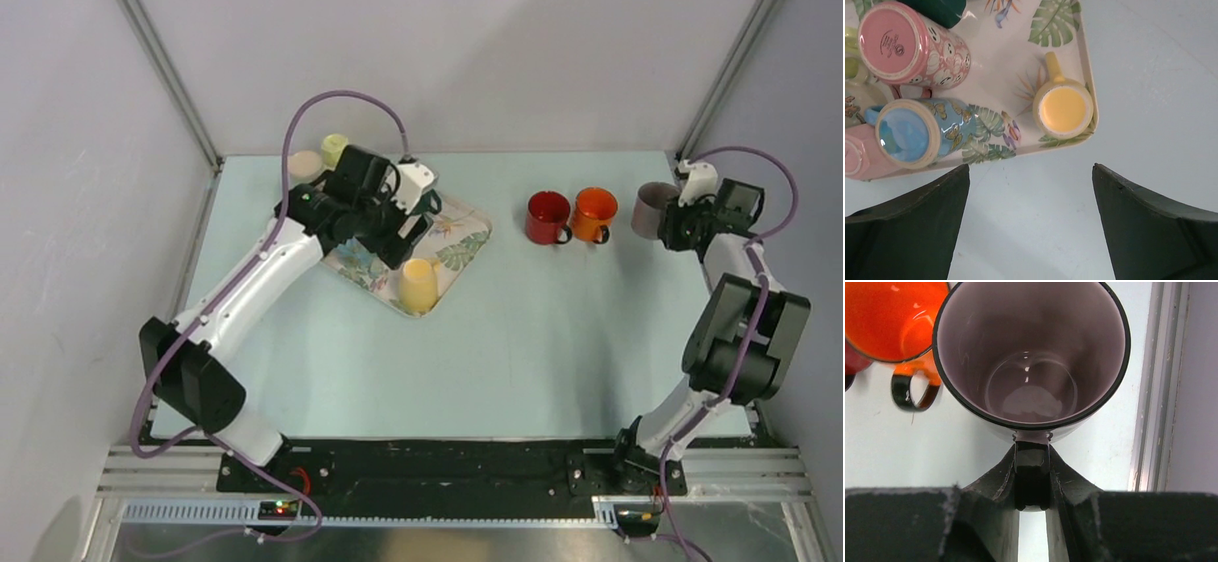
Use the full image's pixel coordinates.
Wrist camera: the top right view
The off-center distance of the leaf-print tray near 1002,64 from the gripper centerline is forty-four millimetres left.
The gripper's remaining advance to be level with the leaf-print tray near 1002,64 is two hundred thirty millimetres.
